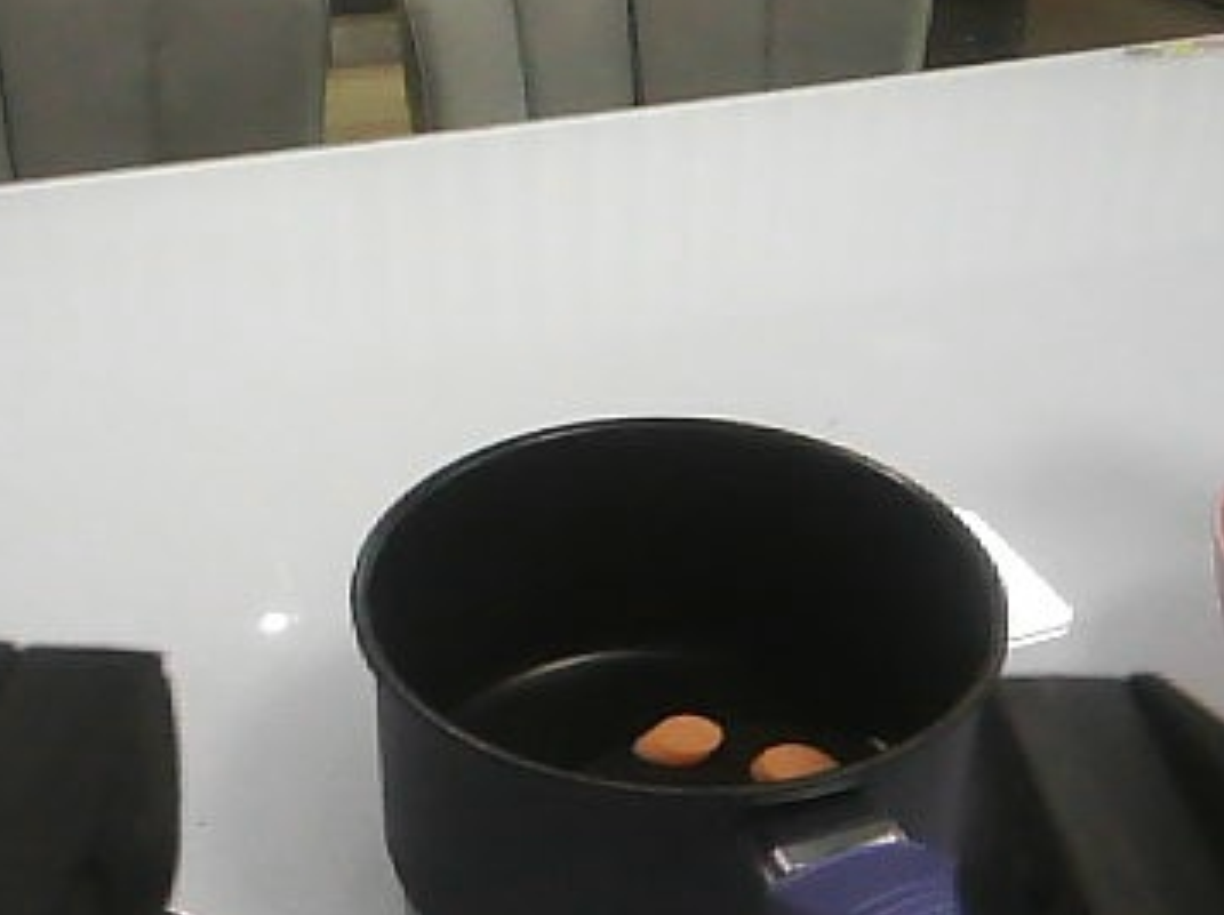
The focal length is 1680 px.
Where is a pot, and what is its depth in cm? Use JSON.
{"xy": [577, 587], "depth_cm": 52.7}
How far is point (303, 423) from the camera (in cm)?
68.7
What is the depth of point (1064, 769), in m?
0.10
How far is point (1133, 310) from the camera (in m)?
0.78
